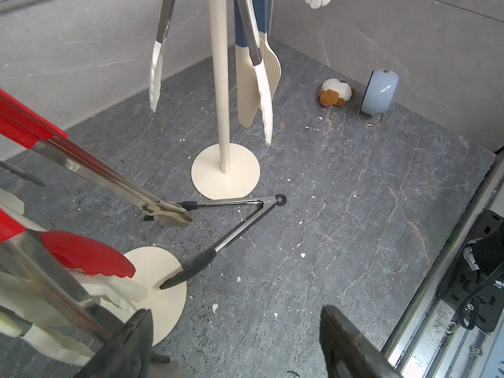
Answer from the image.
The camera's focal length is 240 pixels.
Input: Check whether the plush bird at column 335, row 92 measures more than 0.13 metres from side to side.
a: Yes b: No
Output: b
